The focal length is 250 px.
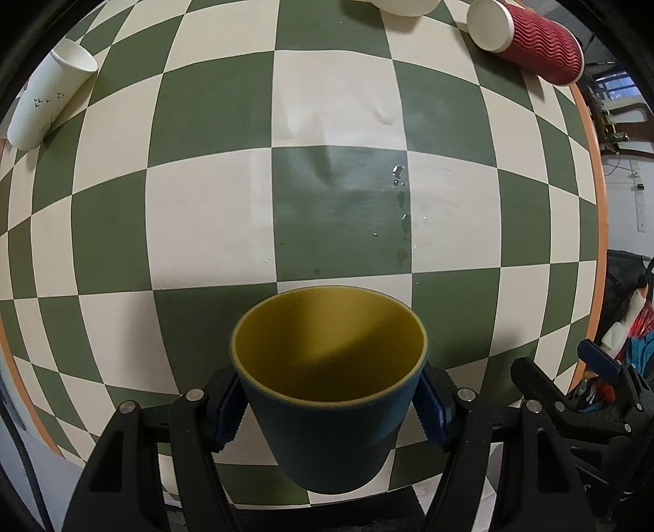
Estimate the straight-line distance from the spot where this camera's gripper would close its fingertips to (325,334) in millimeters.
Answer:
22

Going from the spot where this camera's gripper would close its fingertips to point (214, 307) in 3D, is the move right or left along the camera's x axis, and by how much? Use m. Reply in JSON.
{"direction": "left", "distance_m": 0.065}

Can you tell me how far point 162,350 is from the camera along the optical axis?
131 mm

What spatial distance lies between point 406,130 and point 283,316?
129 mm

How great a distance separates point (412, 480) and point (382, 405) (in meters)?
0.23

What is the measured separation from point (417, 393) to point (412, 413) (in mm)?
106

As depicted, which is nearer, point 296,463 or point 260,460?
point 296,463

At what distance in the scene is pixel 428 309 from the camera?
0.496 feet

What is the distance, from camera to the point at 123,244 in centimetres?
11.7

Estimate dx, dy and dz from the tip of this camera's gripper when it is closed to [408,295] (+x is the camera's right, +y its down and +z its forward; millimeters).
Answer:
(49, -23, 17)

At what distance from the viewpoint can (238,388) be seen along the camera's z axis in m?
0.08

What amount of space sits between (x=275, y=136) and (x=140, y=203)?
0.09 metres

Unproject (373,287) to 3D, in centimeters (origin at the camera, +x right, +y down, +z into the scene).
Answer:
(2.6, 0.6, 14.3)

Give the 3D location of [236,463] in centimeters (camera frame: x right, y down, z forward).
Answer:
(-7.5, 15.2, 15.3)

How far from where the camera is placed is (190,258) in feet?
0.41

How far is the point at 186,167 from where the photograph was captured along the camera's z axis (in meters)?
0.12

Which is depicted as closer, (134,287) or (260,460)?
(134,287)

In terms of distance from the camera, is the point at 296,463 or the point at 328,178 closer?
the point at 296,463

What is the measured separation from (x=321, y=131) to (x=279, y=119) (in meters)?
0.03

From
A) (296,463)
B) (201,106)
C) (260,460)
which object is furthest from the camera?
(260,460)

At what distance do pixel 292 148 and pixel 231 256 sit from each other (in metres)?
0.07

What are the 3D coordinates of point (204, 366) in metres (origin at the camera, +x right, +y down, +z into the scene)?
(-0.077, 0.056, 0.137)

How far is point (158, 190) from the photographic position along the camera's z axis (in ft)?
0.38

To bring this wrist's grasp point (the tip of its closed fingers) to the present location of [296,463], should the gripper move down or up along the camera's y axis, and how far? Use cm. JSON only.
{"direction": "down", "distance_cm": 3.8}

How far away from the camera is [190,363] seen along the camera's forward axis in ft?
0.44

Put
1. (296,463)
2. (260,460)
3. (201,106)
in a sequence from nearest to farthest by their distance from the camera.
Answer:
(296,463) → (201,106) → (260,460)

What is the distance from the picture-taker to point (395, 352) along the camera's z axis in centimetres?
9.6
